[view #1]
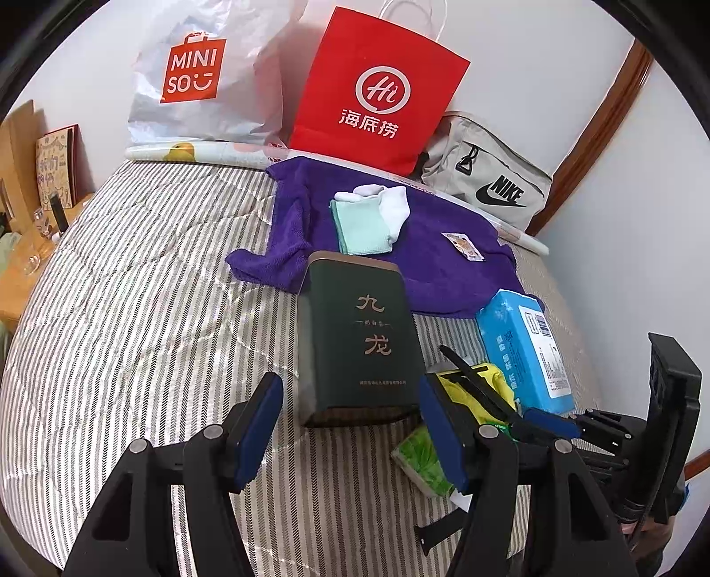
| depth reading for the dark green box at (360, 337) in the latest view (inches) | 6.8 |
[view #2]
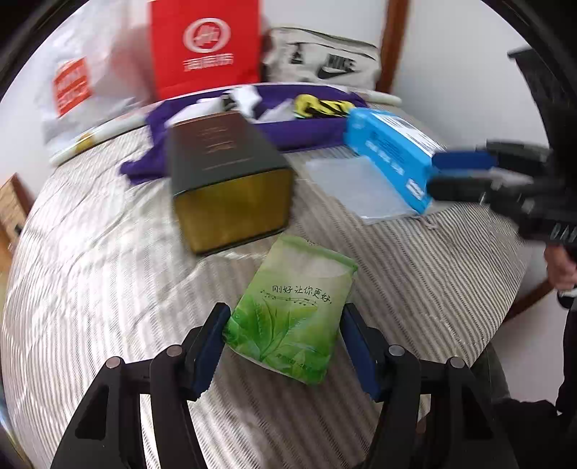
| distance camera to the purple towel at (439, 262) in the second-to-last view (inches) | 14.0 |
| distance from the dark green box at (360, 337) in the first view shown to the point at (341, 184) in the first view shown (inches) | 10.6 |
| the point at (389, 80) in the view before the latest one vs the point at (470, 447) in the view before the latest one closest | point at (470, 447) in the view before the latest one |
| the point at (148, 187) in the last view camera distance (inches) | 8.4 |
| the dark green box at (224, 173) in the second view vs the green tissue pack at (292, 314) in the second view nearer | green tissue pack |
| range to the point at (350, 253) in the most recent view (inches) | 7.2 |
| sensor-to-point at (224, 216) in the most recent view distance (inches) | 5.7 |
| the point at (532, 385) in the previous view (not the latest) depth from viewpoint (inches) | 8.7 |
